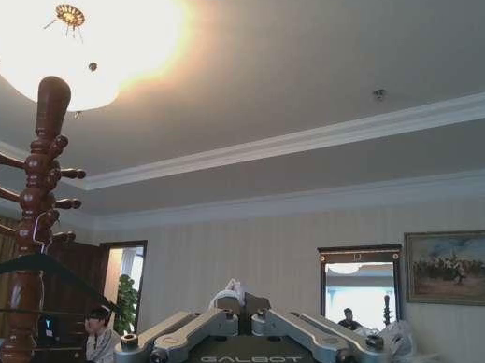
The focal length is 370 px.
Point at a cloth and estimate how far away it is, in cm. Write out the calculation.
Location: (101, 343)
Edge pixels: (95, 362), (108, 328)
Size in pixels = √((108 - 95)² + (362 - 328)²) = 36 px
Actual size ≈ 34.0 cm
Depth = focal length · actual size / size in pixels = 370 · 34.0 / 36 = 349.4 cm
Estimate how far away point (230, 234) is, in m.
4.29
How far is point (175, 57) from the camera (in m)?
2.15
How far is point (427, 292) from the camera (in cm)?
307.4
